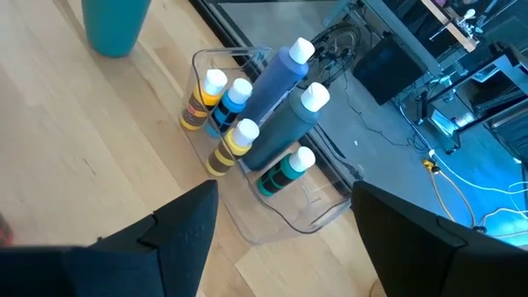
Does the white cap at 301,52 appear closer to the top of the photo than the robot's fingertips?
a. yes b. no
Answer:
a
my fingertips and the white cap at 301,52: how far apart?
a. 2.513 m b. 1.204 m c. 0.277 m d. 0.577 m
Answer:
c
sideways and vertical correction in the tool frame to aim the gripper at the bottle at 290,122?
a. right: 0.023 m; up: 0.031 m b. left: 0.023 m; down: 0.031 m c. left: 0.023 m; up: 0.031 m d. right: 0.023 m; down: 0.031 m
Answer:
d
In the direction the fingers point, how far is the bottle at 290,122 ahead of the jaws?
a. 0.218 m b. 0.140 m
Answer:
a
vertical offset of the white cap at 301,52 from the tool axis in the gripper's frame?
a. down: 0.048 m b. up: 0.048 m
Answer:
b
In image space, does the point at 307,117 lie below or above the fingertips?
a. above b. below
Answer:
a
